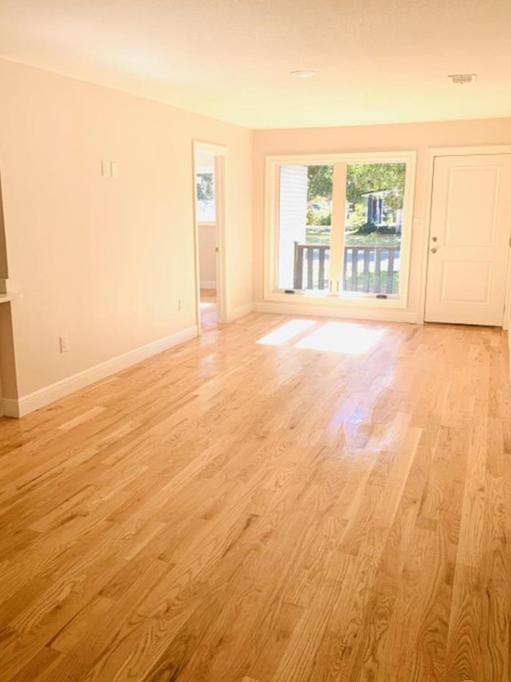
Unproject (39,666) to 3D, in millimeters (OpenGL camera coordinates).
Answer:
(-675, -1016, -1803)

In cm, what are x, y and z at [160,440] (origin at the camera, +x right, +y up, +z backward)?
(-58, -61, -357)

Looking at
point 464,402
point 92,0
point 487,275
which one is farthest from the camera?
point 487,275

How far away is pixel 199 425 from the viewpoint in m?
3.81

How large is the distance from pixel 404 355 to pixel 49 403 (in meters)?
3.24

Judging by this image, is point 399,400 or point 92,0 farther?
point 399,400

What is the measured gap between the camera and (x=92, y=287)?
4590 millimetres

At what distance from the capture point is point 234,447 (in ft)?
11.4

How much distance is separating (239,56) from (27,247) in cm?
185

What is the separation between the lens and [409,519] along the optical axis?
8.91 ft

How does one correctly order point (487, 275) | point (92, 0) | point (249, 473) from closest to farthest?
point (92, 0)
point (249, 473)
point (487, 275)

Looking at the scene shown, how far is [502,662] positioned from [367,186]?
6.04 metres

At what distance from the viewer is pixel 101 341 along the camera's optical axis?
15.6ft

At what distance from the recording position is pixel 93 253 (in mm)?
4563

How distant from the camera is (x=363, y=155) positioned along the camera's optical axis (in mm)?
6944

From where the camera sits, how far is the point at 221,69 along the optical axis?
384 centimetres

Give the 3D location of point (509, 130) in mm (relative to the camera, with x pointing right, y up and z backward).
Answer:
(2715, 2251, -6300)

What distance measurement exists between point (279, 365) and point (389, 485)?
2302 millimetres

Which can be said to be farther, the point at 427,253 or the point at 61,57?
the point at 427,253

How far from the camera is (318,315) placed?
756 cm

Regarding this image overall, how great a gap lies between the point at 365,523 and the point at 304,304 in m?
5.11

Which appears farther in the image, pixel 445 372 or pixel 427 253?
pixel 427 253

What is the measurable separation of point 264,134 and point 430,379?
410 centimetres
